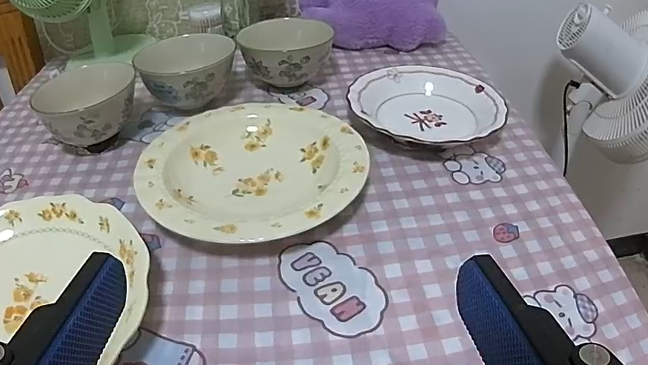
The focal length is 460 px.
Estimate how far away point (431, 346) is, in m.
0.265
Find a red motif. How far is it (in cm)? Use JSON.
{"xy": [430, 119], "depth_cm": 49.3}
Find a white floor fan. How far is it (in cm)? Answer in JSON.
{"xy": [635, 79], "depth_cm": 58.1}
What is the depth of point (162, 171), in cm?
39.2
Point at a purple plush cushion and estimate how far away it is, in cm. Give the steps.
Pixel: (376, 12)
Edges: (299, 8), (439, 12)
Size in the image = √((439 − 299)² + (12 − 8)²) = 140 px
Physical size ≈ 22.1 cm
Distance = focal length × physical size / size in the image = 460 × 22.1 / 140 = 72.6 cm
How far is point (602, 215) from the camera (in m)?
1.036
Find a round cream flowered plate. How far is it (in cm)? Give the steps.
Pixel: (253, 172)
Edges: (133, 173), (368, 173)
Size in the image = 368 − 133 = 235 px
Physical size ≈ 20.4 cm
Distance = focal length × physical size / size in the image = 460 × 20.4 / 235 = 39.9 cm
